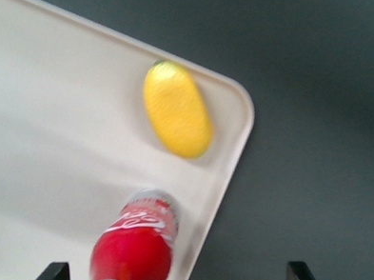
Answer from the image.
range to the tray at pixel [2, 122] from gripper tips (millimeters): 260
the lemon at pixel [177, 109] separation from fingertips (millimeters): 159
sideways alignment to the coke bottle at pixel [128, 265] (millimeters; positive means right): -30
